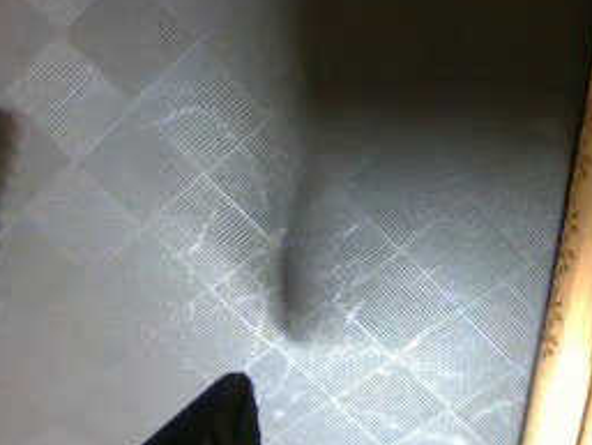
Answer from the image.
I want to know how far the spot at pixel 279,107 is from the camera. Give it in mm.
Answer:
99
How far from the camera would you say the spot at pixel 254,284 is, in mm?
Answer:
112
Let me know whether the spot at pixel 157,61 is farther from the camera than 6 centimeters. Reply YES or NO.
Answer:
YES
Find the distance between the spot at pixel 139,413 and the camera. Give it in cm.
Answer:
12.7
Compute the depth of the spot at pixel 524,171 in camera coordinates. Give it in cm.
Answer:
9.6
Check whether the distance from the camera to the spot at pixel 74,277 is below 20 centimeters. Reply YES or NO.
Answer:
YES
